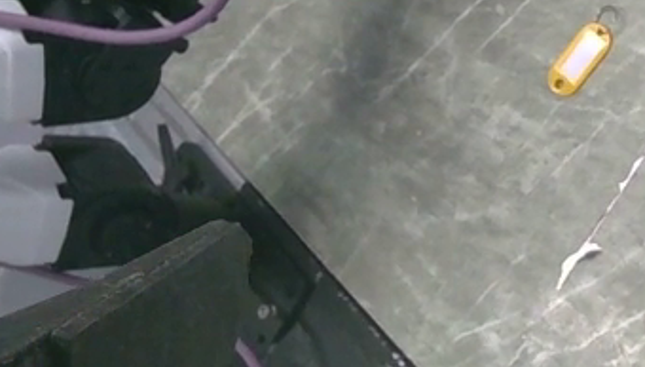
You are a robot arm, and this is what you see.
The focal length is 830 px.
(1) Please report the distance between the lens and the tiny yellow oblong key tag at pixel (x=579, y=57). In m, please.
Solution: The camera sees the tiny yellow oblong key tag at pixel (x=579, y=57) at a depth of 0.474 meters.
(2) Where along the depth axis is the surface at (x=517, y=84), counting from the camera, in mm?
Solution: Measured from the camera, the surface at (x=517, y=84) is 507 millimeters away.
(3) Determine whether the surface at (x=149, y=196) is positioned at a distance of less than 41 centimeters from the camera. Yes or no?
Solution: no
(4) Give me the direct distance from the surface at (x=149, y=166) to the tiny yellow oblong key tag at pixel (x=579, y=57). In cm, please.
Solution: The Euclidean distance from the surface at (x=149, y=166) to the tiny yellow oblong key tag at pixel (x=579, y=57) measures 42.4 centimeters.
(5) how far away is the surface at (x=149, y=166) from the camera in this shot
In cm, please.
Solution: The estimated depth of the surface at (x=149, y=166) from the camera is 76.9 centimeters.
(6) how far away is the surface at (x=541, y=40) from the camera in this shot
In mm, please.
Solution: The distance from the camera to the surface at (x=541, y=40) is 499 millimeters.
